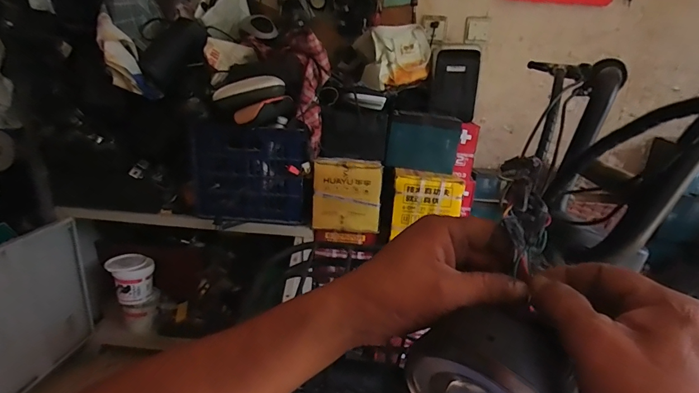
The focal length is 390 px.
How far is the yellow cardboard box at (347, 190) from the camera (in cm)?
110.6
